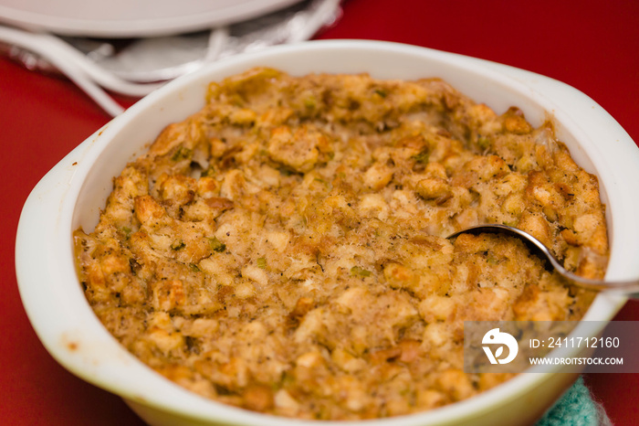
How long is the browned stuffing crust please?
Around 0.205m long.
